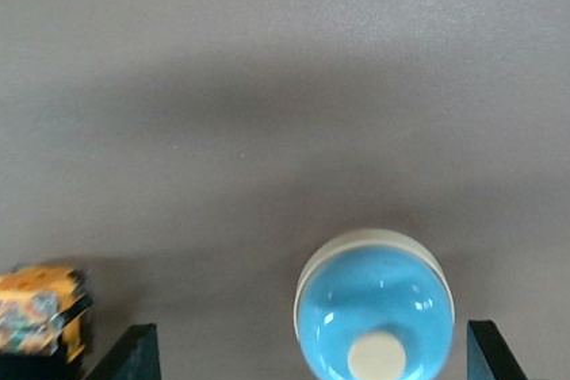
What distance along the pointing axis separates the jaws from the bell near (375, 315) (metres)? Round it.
0.02 m
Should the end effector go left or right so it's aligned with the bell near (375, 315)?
right
